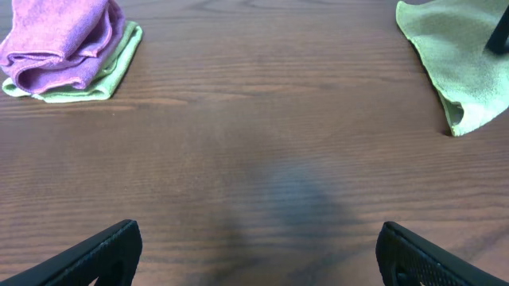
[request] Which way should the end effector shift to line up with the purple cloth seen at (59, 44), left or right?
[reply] left
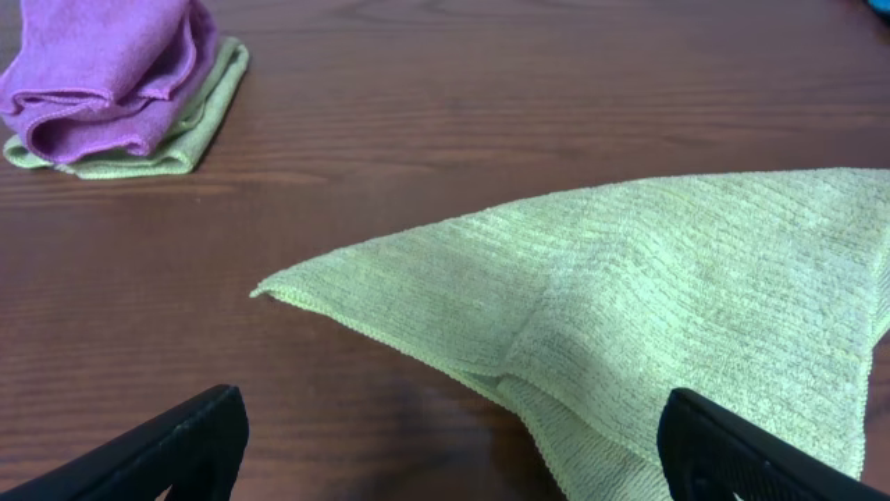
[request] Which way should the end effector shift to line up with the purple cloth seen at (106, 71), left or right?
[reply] left
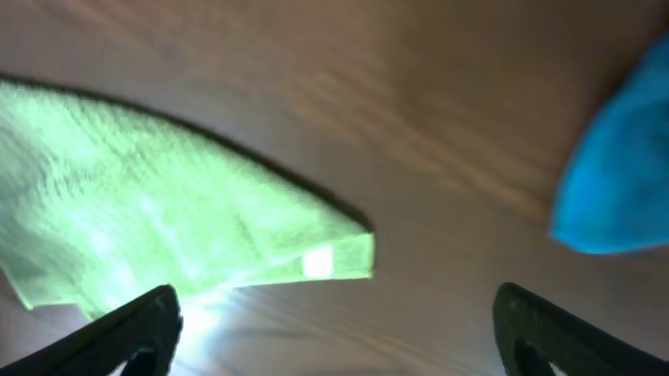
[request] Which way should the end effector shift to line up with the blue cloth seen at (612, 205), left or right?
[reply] right
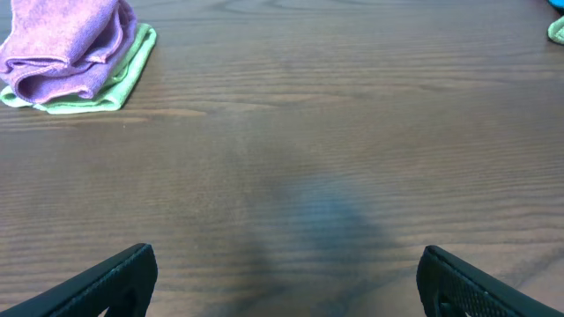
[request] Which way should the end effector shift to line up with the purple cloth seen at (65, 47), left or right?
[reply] left
